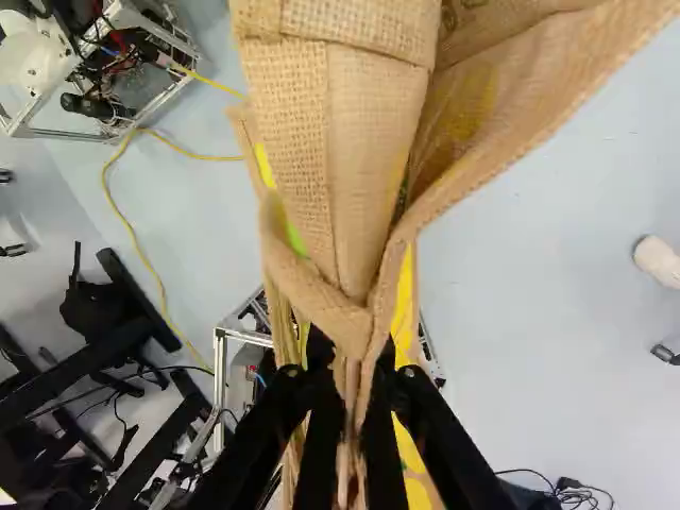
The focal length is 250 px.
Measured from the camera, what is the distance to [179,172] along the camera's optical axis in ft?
3.46

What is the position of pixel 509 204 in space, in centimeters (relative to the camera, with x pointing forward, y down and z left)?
(96.1, -23.2, -60.9)

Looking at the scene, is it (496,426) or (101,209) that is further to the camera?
(496,426)

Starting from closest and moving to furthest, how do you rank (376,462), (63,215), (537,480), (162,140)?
(376,462)
(162,140)
(63,215)
(537,480)

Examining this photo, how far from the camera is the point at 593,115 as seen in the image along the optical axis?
0.84 m

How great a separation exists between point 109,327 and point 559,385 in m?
2.12

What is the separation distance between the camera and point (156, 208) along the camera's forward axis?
1119 millimetres

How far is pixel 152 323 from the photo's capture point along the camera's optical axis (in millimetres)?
1269

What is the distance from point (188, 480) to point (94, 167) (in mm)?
1302

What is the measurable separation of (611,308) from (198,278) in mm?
1842

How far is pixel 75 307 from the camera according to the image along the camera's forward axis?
43.12 inches

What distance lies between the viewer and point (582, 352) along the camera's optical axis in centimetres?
112.5

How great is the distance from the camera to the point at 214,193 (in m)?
1.07

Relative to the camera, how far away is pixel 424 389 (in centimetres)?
11.4

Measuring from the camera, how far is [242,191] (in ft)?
3.45

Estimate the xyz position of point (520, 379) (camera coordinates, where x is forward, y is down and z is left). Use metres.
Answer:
(1.205, 0.549, -0.819)

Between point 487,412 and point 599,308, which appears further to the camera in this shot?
point 487,412

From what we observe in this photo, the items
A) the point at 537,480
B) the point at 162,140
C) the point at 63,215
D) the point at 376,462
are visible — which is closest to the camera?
the point at 376,462

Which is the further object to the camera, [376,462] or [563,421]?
[563,421]

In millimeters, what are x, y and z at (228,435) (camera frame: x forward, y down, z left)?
(695, 470, 332)

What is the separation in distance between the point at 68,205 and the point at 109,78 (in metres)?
0.71

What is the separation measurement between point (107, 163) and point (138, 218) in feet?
0.83

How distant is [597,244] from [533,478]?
4.499 ft
